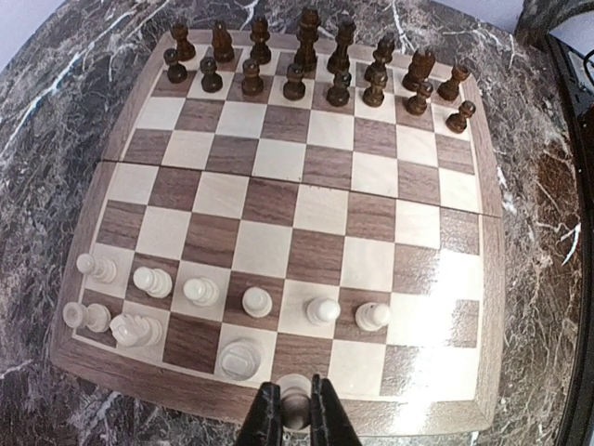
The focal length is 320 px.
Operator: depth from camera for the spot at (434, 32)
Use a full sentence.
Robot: The camera is separated from the spot at (434, 32) by 29 cm.
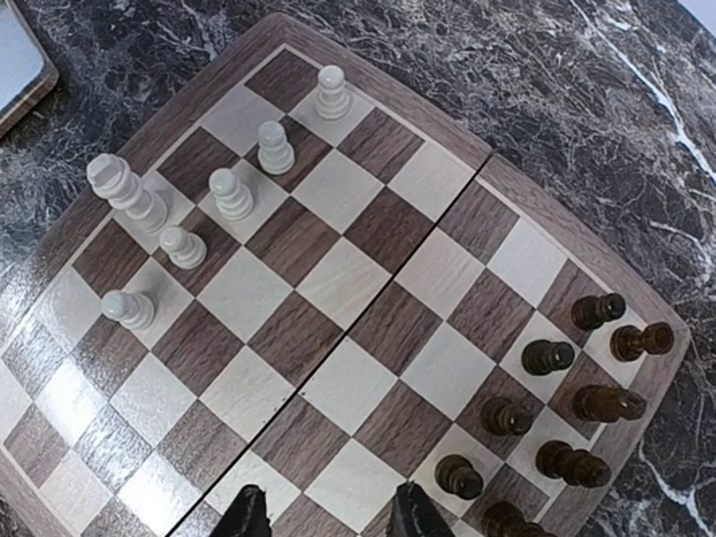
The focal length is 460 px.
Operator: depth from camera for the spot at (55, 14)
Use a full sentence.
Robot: The camera is separated from the spot at (55, 14) by 25 cm.
